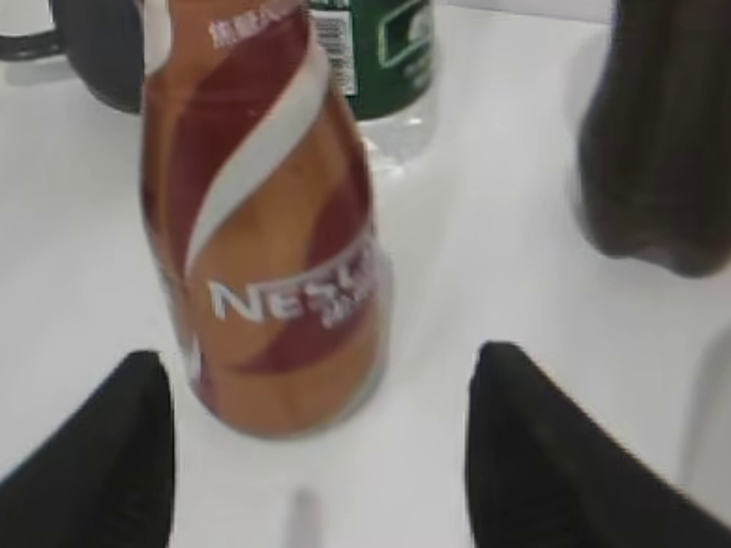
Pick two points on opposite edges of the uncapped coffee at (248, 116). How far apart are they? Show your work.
Physical span ≈ 4.5 cm
Opposite edges: (142, 135), (343, 101)
Apparent span = √((343 - 142)² + (135 - 101)²) = 204 px
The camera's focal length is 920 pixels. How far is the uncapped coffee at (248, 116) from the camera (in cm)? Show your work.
Distance = focal length · physical span / apparent span = 920 · 4.5 / 204 = 20.3 cm
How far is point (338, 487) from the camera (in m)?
0.23
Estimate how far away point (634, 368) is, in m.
0.25
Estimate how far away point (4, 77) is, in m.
0.40
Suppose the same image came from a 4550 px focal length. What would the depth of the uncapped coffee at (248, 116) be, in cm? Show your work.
Distance = focal length · physical span / apparent span = 4550 · 4.5 / 204 = 100.4 cm
